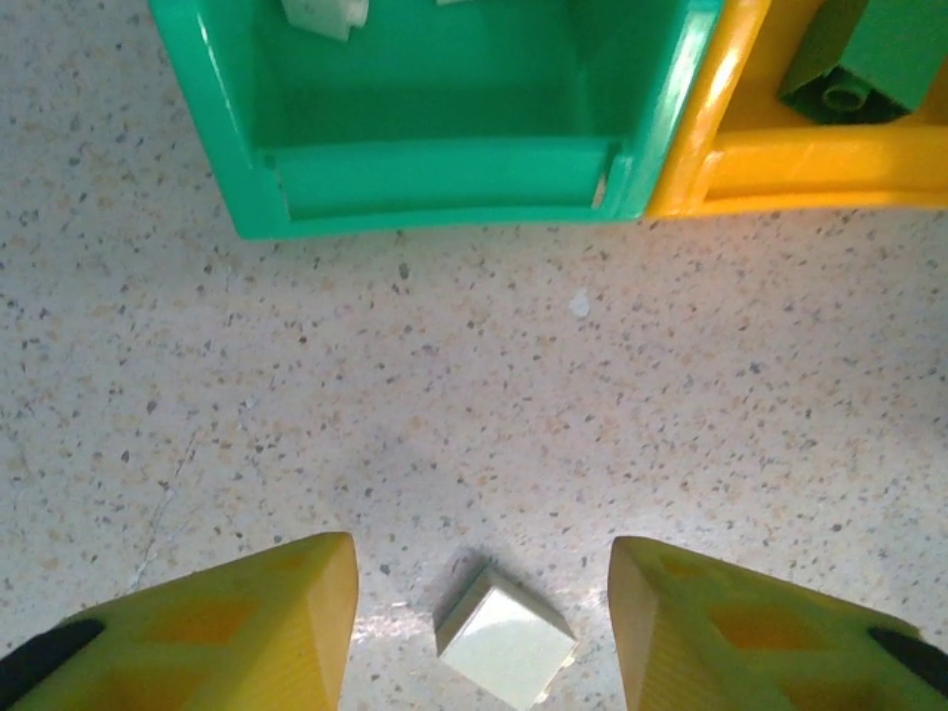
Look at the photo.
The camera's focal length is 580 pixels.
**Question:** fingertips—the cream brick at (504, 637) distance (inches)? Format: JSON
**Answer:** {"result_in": 4.8}

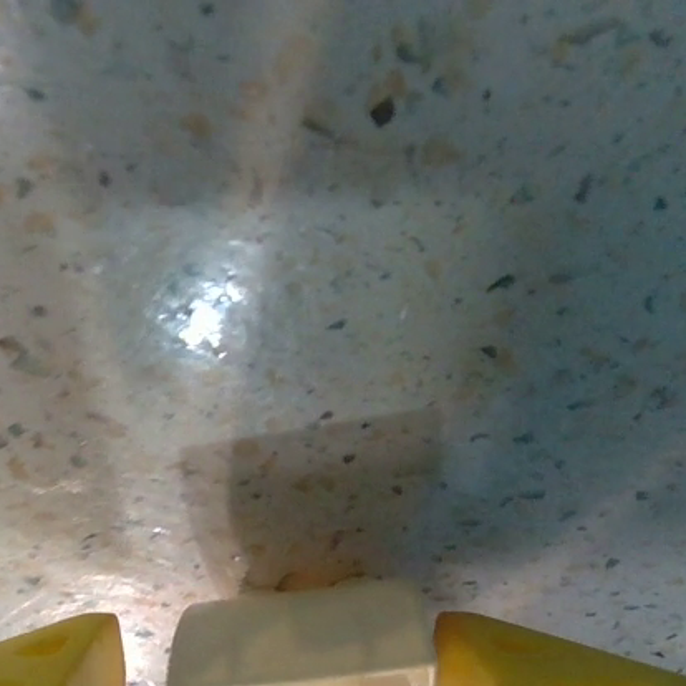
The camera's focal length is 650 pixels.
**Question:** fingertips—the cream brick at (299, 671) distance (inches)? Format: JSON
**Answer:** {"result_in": 0.7}

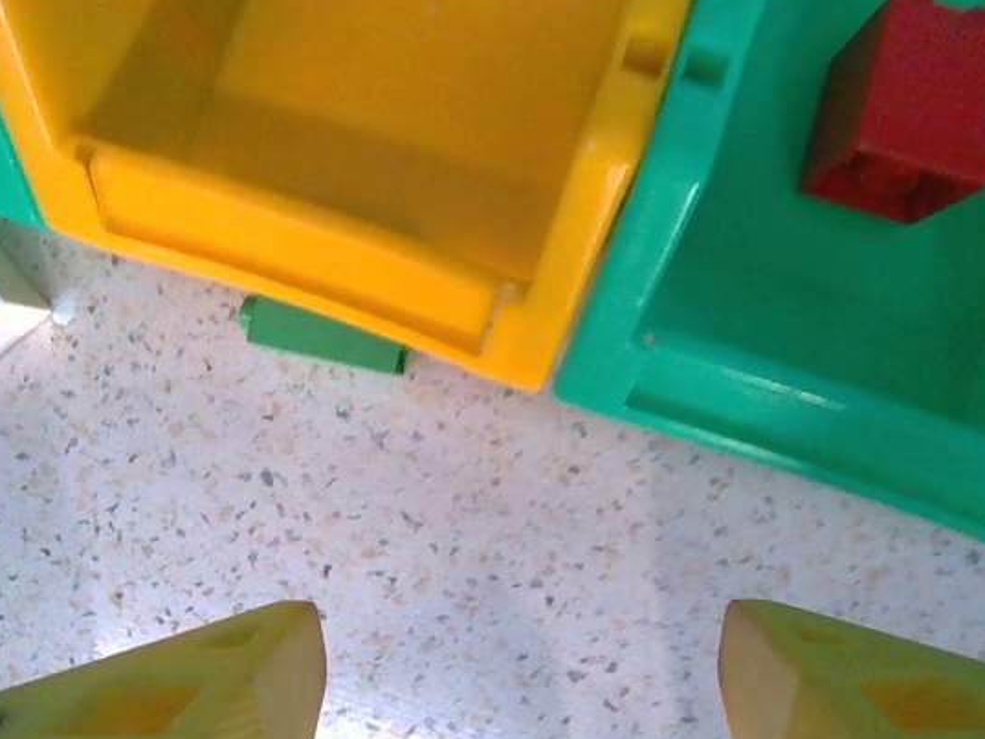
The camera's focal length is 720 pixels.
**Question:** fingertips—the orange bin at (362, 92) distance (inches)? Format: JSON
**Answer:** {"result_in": 6.0}

